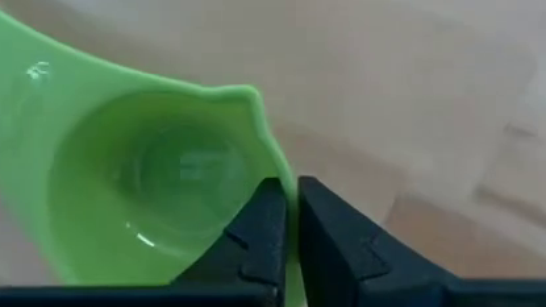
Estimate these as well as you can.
[request] Give the range difference of pixel (x=98, y=262) relative to pixel (x=307, y=241). In centimeters, please. Round it. Reply in plain English.
[reply] The difference in camera distance, pixel (x=98, y=262) minus pixel (x=307, y=241), is 4 cm.
[request] How far off is pixel (x=186, y=29) from whoever took this picture in centimeters? Round it. Reply in plain English.
[reply] Pixel (x=186, y=29) has a depth from the camera of 12 cm.
[request] depth of pixel (x=362, y=63)
In centimeters, please. Round it. Reply in plain English.
[reply] The depth of pixel (x=362, y=63) is 13 cm.
[request] Let me check the distance from pixel (x=186, y=29) to pixel (x=429, y=102). In centimeters, please. Round it. Reply in plain English.
[reply] The 3D distance between pixel (x=186, y=29) and pixel (x=429, y=102) comes to 8 cm.
[request] Please report the distance between the lens and pixel (x=351, y=90). In centimeters, please. Round it. Reply in plain English.
[reply] The depth of pixel (x=351, y=90) is 13 cm.
[request] For the log: distance between pixel (x=362, y=63) and pixel (x=187, y=179) in centimeters? Round it. Reply in plain English.
[reply] Pixel (x=187, y=179) lies at a distance from pixel (x=362, y=63) of about 6 cm.
[request] Tell me the distance from the camera to pixel (x=187, y=179). In centimeters, please. Round it. Reply in plain English.
[reply] The estimated depth of pixel (x=187, y=179) from the camera is 13 cm.
[request] Work out how far pixel (x=429, y=102) is from the camera's viewpoint. In centimeters, please. Round it. Reply in plain English.
[reply] Pixel (x=429, y=102) lies at roughly 13 cm from the camera.
